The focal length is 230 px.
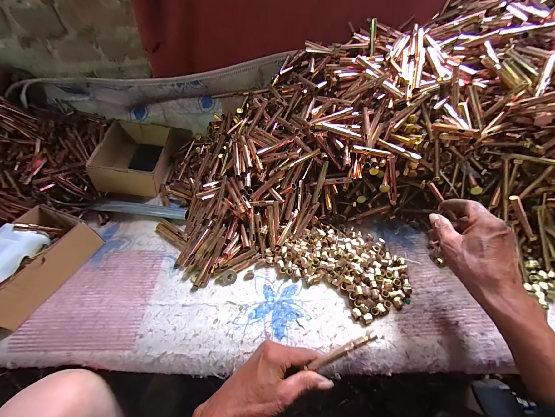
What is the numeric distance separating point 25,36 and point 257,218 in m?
0.721

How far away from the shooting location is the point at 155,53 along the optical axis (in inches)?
22.18

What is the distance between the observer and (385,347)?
33.0cm

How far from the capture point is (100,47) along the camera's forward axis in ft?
1.941

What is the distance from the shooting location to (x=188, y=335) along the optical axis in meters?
0.359

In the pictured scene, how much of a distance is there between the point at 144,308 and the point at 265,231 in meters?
0.236

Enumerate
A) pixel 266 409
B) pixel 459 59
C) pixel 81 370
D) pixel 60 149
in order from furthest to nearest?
pixel 60 149 → pixel 459 59 → pixel 81 370 → pixel 266 409

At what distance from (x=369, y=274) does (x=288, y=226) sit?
163 millimetres

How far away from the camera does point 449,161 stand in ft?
1.401

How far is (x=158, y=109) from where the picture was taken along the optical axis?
26.85 inches

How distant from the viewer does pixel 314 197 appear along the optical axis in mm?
452

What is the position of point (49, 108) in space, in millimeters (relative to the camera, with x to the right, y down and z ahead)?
(-614, -268, 632)

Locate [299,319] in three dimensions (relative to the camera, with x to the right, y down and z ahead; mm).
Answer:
(34, 174, 367)

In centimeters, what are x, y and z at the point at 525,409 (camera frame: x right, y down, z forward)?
(23.6, 19.1, 22.4)

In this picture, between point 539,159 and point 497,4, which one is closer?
point 539,159

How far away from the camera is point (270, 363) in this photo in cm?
27.1

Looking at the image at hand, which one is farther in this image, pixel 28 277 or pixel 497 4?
pixel 497 4

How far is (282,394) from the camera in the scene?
264 millimetres

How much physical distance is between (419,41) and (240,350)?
64.2cm

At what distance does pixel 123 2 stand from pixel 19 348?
28.10 inches

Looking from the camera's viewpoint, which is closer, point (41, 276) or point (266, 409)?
point (266, 409)

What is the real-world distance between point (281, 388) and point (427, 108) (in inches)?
19.57

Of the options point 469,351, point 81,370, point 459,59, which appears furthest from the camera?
point 459,59
